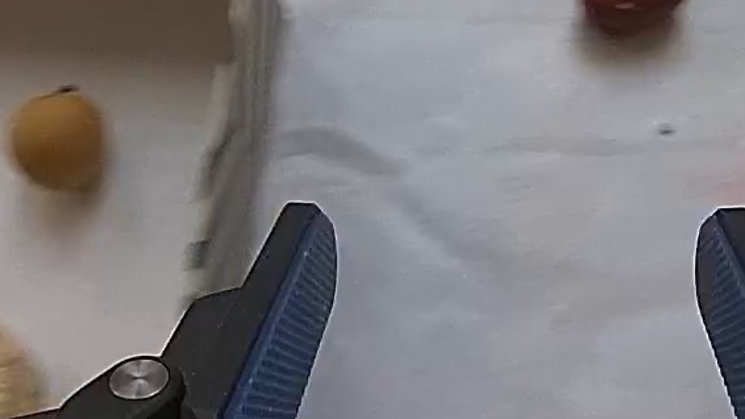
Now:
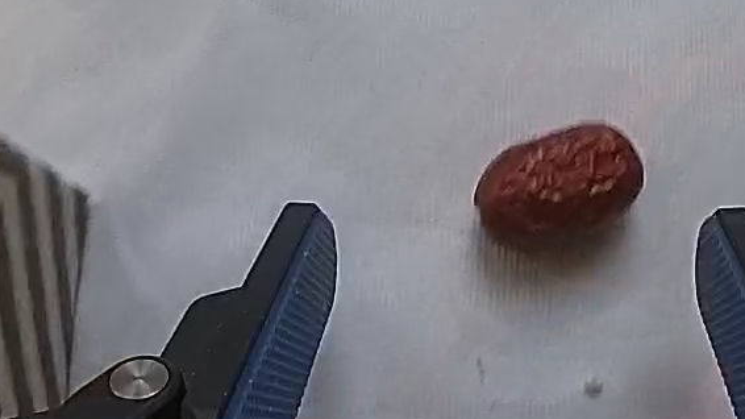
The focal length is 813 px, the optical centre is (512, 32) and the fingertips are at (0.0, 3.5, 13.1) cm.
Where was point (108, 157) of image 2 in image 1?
out of view
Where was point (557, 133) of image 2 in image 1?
out of view
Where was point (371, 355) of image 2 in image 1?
[503, 110]
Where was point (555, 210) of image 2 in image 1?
out of view
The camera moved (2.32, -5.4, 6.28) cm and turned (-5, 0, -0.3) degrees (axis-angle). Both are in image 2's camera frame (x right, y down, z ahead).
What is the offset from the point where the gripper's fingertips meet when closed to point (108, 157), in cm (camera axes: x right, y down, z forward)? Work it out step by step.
Same point in image 1: out of view, so can't triangulate
Depth by eye ≈ 14.2 cm
Right of the camera ≈ -7.8 cm
Down from the camera ≈ 2.4 cm
Offset = (right, down, depth) - fingertips = (-7.8, 2.4, 14.2) - (0.0, 3.5, 13.1) = (-7.8, -1.1, 1.1) cm
Between the fingers? no
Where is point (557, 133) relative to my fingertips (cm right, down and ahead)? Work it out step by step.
Same point in image 1: out of view, so can't triangulate
Depth by eye ≈ 13.7 cm
Right of the camera = (x - centre x) · depth / focal length = (557 - 512) · 13.7 / 813 = 0.8 cm
Down from the camera = (y - centre y) · depth / focal length = (133 - 32) · 13.7 / 813 = 1.7 cm
Offset = (right, down, depth) - fingertips = (0.8, 1.7, 13.7) - (0.0, 3.5, 13.1) = (0.8, -1.8, 0.6) cm
Between the fingers? maybe
